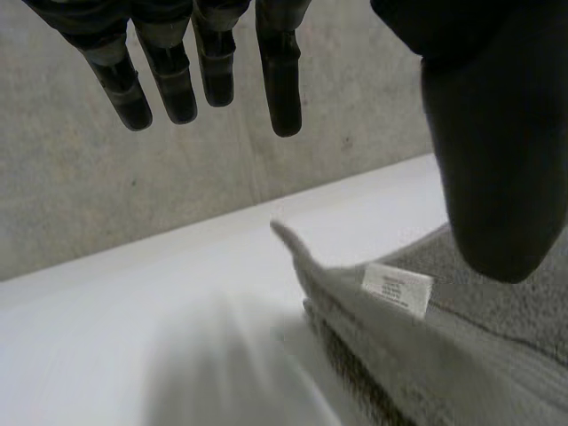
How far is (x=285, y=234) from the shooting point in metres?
0.408

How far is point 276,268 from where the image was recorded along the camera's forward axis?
14.15 inches

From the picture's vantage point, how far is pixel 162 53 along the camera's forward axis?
136 millimetres

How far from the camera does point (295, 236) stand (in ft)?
1.298

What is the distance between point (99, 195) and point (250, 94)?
1.052 ft

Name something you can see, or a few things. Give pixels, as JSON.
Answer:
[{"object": "label", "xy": [397, 289]}, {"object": "towel", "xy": [461, 354]}]

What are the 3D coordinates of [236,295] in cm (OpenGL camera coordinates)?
(-4.4, -7.4, -32.1)

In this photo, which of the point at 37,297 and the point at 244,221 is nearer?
the point at 37,297

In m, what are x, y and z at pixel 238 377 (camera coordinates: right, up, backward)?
(-0.029, -0.102, -0.219)

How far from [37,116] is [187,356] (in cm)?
50.3

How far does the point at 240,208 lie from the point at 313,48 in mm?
337

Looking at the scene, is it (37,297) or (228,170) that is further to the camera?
(228,170)

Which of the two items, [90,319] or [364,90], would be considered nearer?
[90,319]

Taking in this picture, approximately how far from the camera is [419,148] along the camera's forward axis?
787mm

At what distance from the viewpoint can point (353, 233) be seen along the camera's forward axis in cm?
40.5

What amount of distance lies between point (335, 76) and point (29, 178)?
0.571 m

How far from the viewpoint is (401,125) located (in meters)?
0.761

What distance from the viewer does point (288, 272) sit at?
0.344 meters
